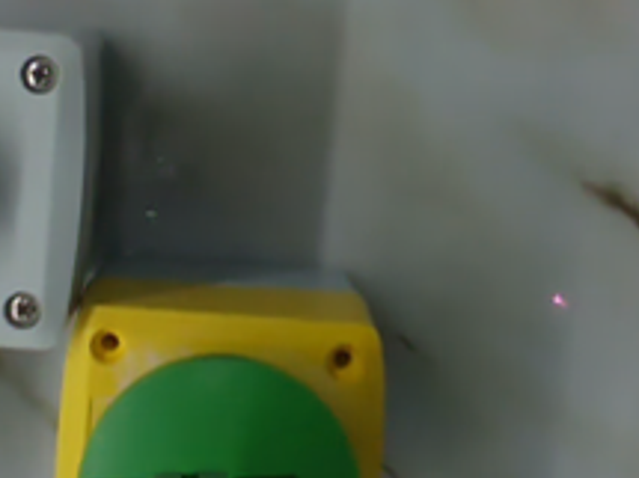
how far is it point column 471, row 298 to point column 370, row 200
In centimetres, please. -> Approximately 3.8 cm.
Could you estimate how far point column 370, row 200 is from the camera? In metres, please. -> 0.363 m or so.
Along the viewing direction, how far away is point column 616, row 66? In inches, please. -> Depth: 14.3 in.
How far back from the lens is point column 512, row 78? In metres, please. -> It's 0.361 m away.
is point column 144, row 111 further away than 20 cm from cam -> Yes
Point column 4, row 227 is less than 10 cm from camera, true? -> No
